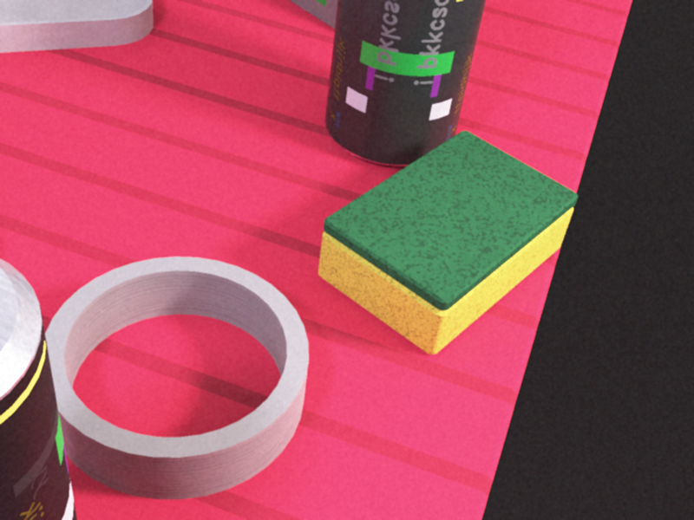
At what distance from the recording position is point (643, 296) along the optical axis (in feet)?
5.533

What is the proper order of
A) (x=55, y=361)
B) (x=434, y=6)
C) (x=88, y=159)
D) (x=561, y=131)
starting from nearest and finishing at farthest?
(x=55, y=361)
(x=434, y=6)
(x=88, y=159)
(x=561, y=131)

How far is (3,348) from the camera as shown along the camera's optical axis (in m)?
0.175

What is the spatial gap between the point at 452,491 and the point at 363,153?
0.596 feet

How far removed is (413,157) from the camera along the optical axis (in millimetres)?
442

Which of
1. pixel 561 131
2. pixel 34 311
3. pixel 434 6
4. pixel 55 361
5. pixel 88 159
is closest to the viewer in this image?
pixel 34 311

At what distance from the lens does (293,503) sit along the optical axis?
31.0cm

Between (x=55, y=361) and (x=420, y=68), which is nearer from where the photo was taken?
(x=55, y=361)

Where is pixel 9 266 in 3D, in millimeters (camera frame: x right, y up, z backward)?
(-71, -1, -195)

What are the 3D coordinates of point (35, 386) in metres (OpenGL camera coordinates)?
(-0.062, -0.025, -0.183)

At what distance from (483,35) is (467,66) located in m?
0.139

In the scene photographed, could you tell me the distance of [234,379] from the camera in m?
0.345

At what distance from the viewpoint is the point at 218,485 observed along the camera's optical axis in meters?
0.307

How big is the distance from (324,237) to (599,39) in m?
0.281

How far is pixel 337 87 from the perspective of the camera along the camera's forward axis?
1.429 feet

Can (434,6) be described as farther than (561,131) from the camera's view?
No

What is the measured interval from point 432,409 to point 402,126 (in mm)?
144

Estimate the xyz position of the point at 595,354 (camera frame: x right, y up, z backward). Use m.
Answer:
(0.420, -0.159, -1.571)

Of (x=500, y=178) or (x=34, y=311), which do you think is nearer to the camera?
(x=34, y=311)

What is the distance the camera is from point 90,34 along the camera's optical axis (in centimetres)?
49.4

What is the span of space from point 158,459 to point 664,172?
6.081 ft

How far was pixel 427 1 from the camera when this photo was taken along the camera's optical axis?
385 millimetres

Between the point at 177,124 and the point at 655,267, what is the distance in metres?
1.455
